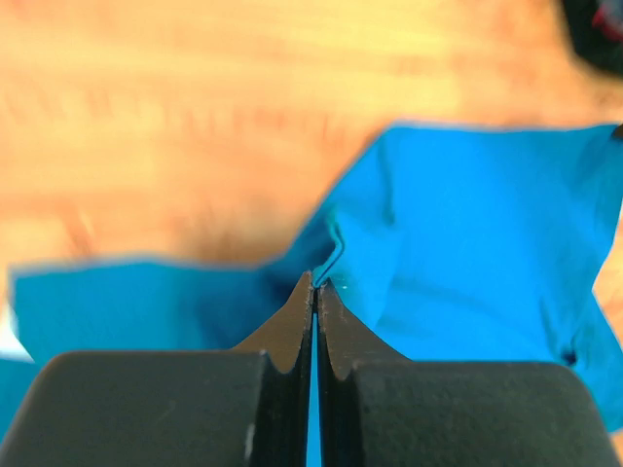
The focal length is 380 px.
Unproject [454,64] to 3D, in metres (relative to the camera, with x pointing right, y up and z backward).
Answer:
(0.152, 0.192, -0.421)

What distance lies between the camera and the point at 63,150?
25.6cm

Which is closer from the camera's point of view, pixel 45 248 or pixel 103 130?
pixel 45 248

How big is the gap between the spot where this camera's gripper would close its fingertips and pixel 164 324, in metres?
0.144

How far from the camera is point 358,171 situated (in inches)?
13.38

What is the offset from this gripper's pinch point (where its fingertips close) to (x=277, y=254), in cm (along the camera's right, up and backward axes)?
(-3.0, 0.6, -14.6)

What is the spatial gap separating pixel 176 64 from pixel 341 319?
282mm

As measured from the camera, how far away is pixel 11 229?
23.5 centimetres

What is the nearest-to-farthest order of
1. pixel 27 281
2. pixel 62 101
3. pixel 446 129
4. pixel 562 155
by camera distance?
pixel 27 281 < pixel 62 101 < pixel 446 129 < pixel 562 155

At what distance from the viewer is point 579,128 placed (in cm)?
44.6

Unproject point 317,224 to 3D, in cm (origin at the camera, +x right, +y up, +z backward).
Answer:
(0.0, 1.0, -30.8)

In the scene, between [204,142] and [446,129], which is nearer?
[204,142]

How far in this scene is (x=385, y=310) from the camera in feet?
1.026

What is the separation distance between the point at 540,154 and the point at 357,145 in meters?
0.223

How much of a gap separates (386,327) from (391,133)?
17.6cm

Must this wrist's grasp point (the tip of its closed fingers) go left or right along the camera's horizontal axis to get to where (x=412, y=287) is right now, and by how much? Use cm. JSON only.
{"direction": "right", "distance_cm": 8.3}

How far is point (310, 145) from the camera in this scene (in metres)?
0.328

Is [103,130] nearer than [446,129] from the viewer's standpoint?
Yes

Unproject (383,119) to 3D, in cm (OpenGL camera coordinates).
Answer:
(6.2, 11.3, -36.5)

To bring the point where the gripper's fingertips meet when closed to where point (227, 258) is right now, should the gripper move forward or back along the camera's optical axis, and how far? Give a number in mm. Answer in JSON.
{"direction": "forward", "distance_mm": 130}

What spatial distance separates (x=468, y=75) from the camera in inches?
16.76

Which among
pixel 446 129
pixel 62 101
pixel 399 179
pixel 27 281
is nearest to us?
pixel 27 281

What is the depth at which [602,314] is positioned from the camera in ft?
1.344

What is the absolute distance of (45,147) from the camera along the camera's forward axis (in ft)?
0.829

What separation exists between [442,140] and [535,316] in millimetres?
198

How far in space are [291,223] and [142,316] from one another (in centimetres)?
12.7

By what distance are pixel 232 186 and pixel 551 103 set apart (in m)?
0.418
